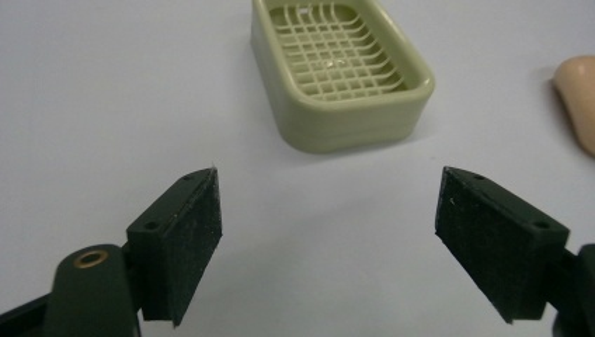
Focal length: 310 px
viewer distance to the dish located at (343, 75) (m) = 0.181
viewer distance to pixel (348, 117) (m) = 0.151
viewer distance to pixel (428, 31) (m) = 0.258
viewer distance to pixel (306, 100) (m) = 0.146
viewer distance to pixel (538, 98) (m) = 0.220
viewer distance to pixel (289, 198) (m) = 0.151
